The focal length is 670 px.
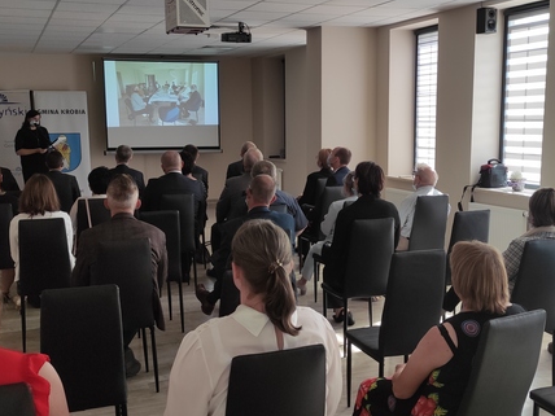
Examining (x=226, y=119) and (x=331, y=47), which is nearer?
(x=331, y=47)

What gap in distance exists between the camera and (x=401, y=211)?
5426 mm

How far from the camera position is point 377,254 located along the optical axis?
437 cm

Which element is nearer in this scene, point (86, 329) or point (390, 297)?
point (86, 329)

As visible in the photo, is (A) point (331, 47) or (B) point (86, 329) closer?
(B) point (86, 329)

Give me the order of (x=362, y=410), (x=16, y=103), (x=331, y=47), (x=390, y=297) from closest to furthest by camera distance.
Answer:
(x=362, y=410), (x=390, y=297), (x=331, y=47), (x=16, y=103)

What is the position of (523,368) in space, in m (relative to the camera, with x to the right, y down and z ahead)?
(0.86, 0.57, 2.33)

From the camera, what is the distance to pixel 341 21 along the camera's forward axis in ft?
28.1

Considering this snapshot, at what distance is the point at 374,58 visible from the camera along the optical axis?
9.36 metres

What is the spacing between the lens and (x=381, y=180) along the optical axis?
473 cm

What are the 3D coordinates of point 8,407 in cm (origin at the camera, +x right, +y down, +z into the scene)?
(-67, 50, 167)

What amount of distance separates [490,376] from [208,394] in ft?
3.15

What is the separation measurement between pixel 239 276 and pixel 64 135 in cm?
1057

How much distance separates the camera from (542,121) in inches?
273

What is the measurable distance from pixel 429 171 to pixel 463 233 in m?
0.94

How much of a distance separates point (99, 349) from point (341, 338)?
2.49 m

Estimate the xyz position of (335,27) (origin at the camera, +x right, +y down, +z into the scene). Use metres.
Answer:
(0.77, -2.40, 9.06)

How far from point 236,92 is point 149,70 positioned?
1938 millimetres

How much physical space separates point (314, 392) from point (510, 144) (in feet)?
20.4

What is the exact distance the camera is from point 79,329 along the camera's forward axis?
275 centimetres

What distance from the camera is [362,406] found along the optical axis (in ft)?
8.58

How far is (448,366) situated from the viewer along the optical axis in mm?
2288

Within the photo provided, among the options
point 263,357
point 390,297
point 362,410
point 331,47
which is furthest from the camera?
point 331,47
